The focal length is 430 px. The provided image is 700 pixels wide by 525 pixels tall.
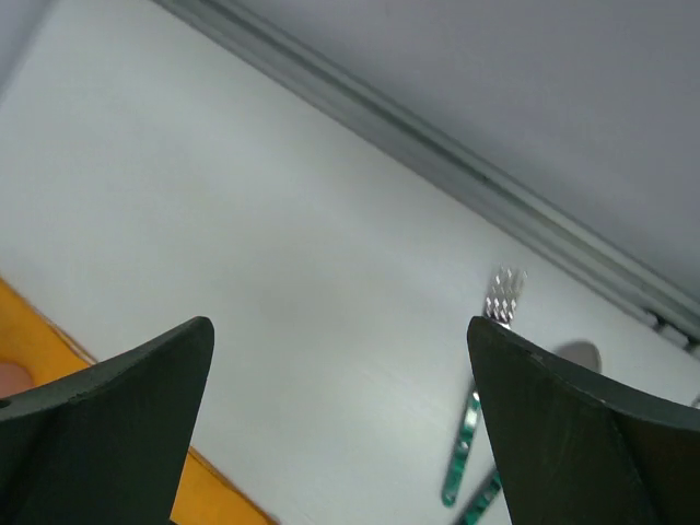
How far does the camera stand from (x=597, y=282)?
35.7cm

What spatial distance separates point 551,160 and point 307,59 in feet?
0.77

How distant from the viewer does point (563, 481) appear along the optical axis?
0.280 ft

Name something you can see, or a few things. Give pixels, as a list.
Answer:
- spoon (576, 357)

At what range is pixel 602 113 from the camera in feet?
0.71

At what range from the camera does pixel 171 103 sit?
410 millimetres

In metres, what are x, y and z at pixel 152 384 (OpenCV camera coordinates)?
(-0.048, 0.028, 0.103)

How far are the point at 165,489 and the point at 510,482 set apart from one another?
0.09m

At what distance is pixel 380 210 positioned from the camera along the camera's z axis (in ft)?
1.25

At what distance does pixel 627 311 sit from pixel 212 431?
0.39m

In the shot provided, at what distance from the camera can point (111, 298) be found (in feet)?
1.38

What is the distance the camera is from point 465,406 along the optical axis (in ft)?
1.22

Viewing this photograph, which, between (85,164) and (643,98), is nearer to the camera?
(643,98)

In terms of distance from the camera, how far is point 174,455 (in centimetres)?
11.6

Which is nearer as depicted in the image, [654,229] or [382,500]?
[654,229]

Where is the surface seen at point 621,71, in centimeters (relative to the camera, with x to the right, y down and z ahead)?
(11.9, -8.5, 18.5)

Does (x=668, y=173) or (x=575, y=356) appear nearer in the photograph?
(x=668, y=173)

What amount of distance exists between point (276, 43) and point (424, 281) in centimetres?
26.1
